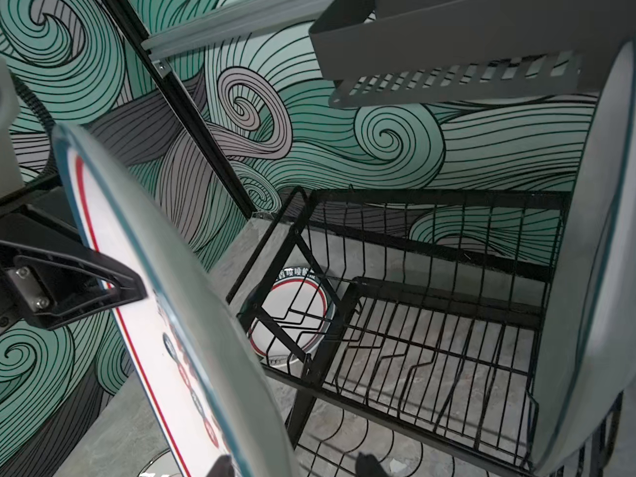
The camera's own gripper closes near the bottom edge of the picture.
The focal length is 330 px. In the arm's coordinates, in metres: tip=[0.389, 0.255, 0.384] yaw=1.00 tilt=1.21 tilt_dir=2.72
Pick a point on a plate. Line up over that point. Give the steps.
Plate: pixel (612, 281)
Going straight down, the gripper lands at: (291, 474)
Gap right in the image ≈ 0.104 m
Gap up in the image ≈ 0.045 m
Image right, in the arm's axes = (cos(yaw), sin(yaw)) = (cos(1.00), sin(1.00)) = (0.540, 0.841)
Image up, in the arm's axes = (-sin(yaw), cos(yaw)) = (-0.841, 0.540)
Move = gap right * image right + gap up * image up = 0.104 * (0.540, 0.841) + 0.045 * (-0.841, 0.540) = (0.018, 0.112) m
Target = tip + move = (0.389, 0.255) + (0.018, 0.112) = (0.407, 0.367) m
Length of the move = sqrt(0.018^2 + 0.112^2) = 0.113 m
Lined up already (within 0.02 m)? 0.113 >= 0.02, so no
